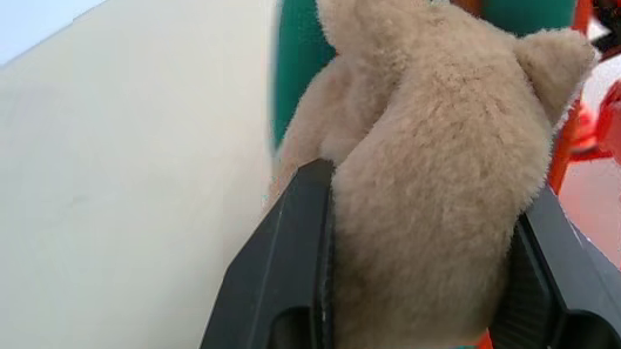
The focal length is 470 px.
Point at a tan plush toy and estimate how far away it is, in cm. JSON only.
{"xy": [434, 112], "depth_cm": 7.0}
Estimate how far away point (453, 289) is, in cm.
6.8
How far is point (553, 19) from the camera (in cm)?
10.0
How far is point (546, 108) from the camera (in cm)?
7.4
